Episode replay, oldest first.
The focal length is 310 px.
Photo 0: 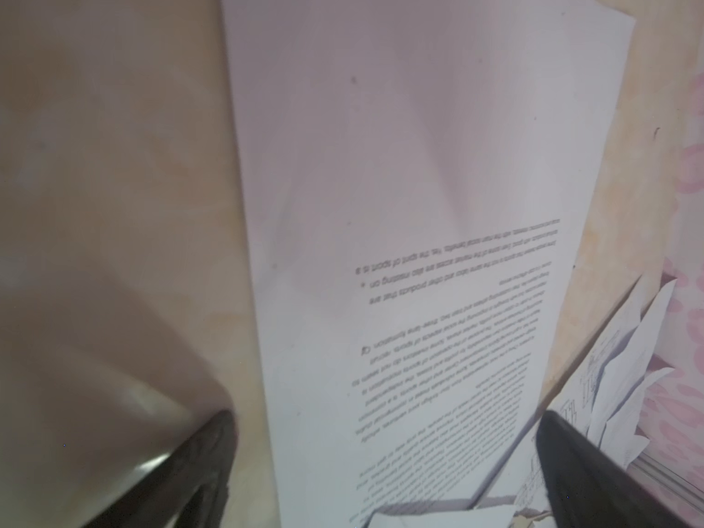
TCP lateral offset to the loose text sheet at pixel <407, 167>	right 1 cm
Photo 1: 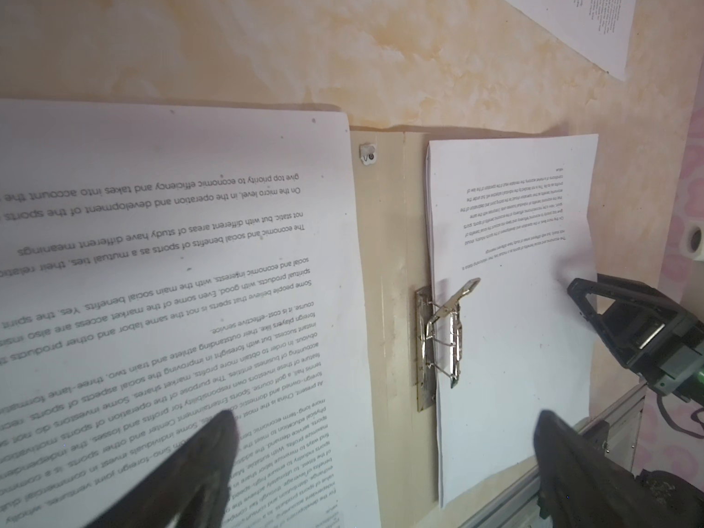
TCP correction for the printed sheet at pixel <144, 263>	left 11 cm; up 2 cm
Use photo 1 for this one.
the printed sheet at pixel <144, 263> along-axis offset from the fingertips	6 cm
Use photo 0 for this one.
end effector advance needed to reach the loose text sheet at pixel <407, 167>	5 cm
